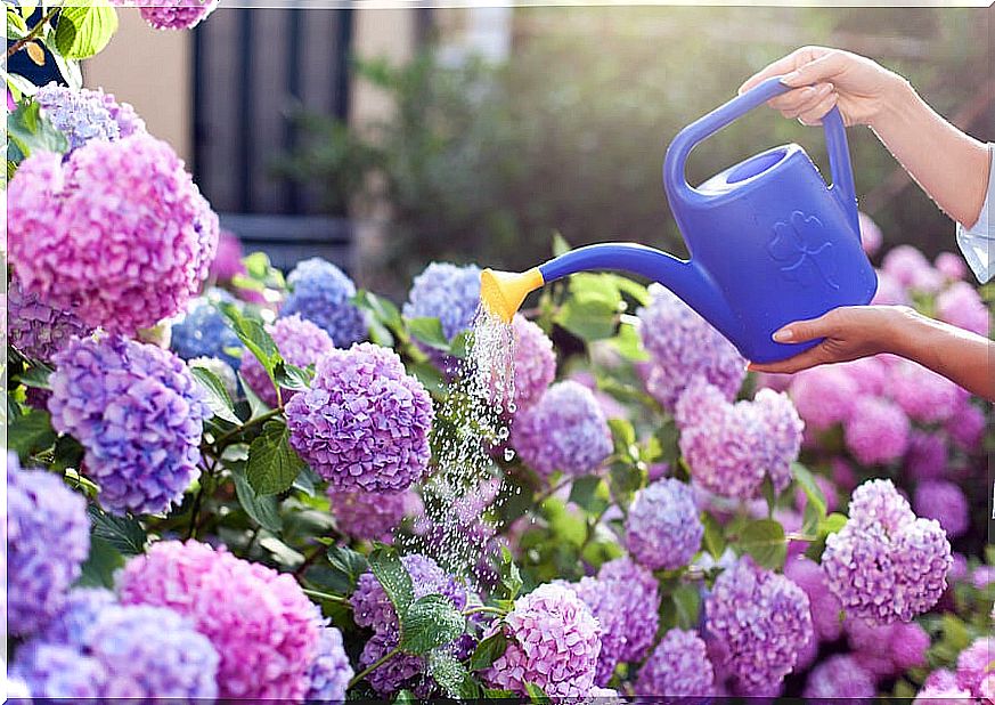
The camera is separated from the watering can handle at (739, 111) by 5 ft.
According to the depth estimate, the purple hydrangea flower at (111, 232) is 4 ft from the camera.
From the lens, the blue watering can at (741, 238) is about 5 ft away.
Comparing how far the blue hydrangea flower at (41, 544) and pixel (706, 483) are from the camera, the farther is pixel (706, 483).
